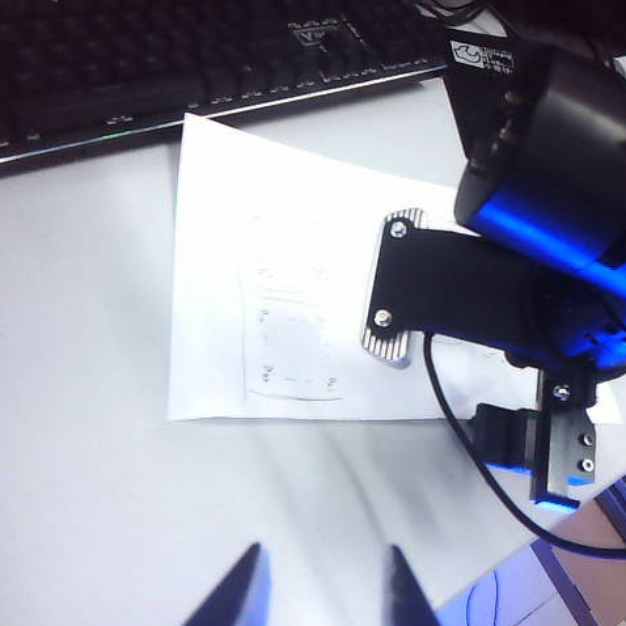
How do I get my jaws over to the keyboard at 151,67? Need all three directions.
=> Left by 5.5 inches, up by 1.4 inches, forward by 13.2 inches.
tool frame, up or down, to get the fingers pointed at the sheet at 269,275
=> Down.
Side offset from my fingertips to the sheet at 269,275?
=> Left by 2.5 inches.
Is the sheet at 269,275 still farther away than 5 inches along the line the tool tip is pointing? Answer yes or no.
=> Yes.
